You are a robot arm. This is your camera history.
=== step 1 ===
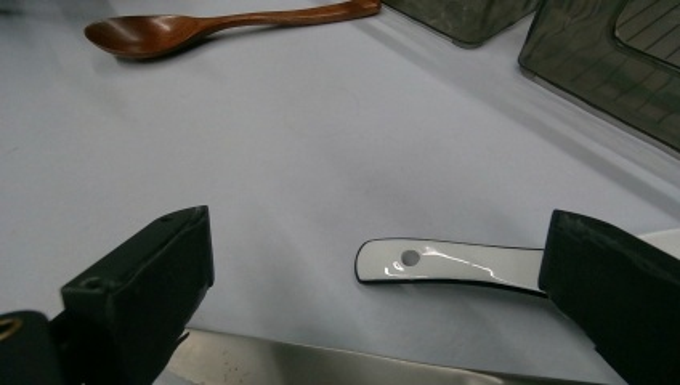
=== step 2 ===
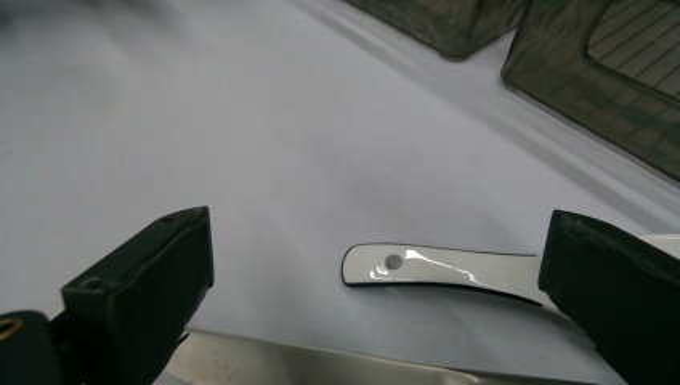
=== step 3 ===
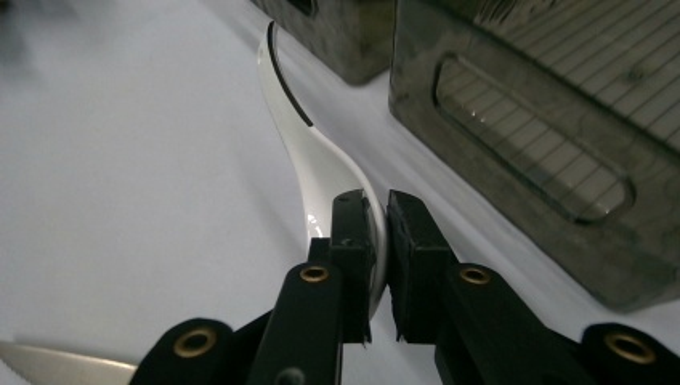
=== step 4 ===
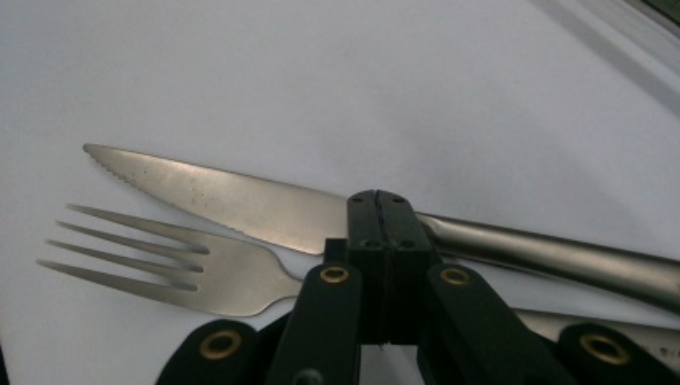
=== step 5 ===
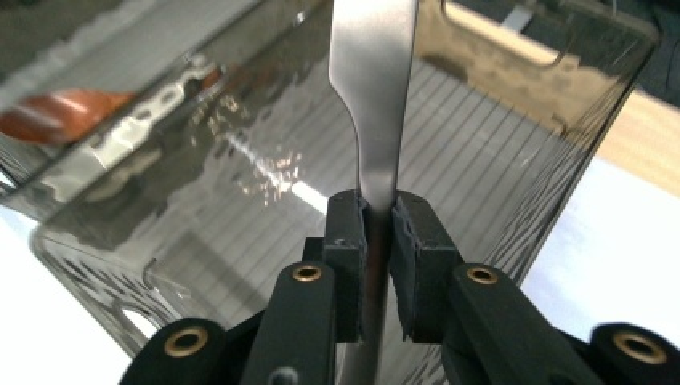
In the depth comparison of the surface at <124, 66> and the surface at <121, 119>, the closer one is the surface at <121, 119>.
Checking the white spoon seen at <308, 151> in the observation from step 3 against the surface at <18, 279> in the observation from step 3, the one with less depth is the white spoon seen at <308, 151> in the observation from step 3.
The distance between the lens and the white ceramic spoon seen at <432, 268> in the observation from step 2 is 4.8in.
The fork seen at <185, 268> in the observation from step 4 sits 4.3in from the camera.
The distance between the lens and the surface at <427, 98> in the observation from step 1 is 7.0in.
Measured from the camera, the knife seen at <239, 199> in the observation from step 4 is 4.6in away.
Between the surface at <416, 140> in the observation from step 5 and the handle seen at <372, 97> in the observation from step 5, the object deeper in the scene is the surface at <416, 140> in the observation from step 5.
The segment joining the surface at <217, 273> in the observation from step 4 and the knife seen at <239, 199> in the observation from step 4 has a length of 1.0in.
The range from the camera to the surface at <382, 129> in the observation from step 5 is 3.5in.
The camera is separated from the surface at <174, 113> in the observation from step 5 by 6.9in.
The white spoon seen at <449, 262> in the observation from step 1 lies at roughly 4.5in from the camera.
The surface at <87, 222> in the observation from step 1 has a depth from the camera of 5.9in.
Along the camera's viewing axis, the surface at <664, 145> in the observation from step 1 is 5.8in out.
